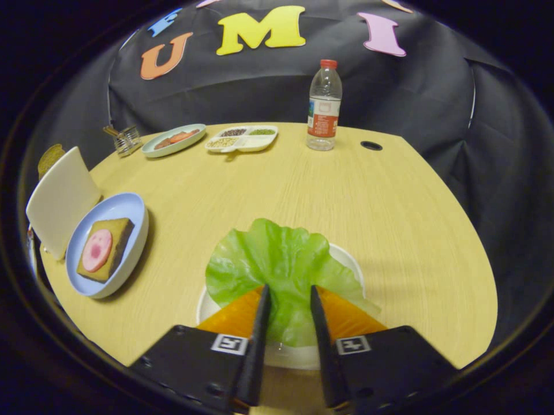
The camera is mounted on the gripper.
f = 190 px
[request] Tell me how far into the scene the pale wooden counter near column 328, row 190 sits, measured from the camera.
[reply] 26.1cm, roughly.
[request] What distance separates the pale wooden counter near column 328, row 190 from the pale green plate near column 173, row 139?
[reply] Best guess: 44.7cm.
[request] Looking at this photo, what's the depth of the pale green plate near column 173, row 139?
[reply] The depth is 42.8cm.
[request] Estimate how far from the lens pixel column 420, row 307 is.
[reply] Around 11.2cm.
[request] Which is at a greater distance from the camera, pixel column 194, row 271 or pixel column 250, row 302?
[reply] Pixel column 194, row 271 sits farther back.
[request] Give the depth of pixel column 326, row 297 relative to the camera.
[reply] Somewhere near 11.2cm.
